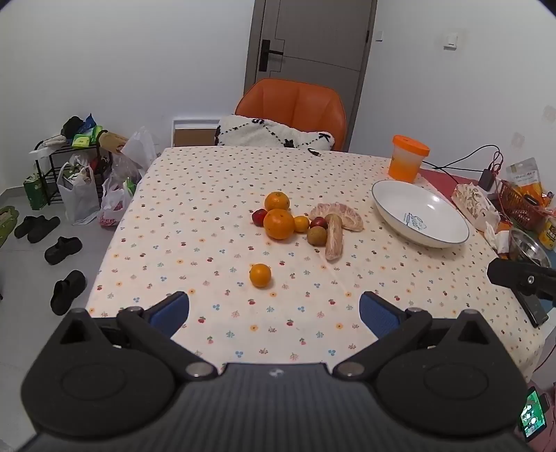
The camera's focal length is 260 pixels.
Versus the orange-lidded tub at [408, 154], is the big orange at [278, 223] closer or farther in camera depth?
Answer: Closer
Is the big orange at [278, 223] less than 6 cm wide?
Answer: Yes
Someone wants to drag the brownish-green round fruit at [315, 234] to the orange-lidded tub at [408, 154]. Do they drag it right or left in the picture?
Answer: Right
The orange-lidded tub at [408, 154] won't move. To reach it, does the brownish-green round fruit at [315, 234] go up or down in the image?
Answer: Up
compared to the orange-lidded tub at [408, 154], is the brownish-green round fruit at [315, 234] closer to or farther from the camera?
Answer: Closer
Relative to the orange-lidded tub at [408, 154], tell me if the big orange at [278, 223] is right or left in the image.
Answer: Left
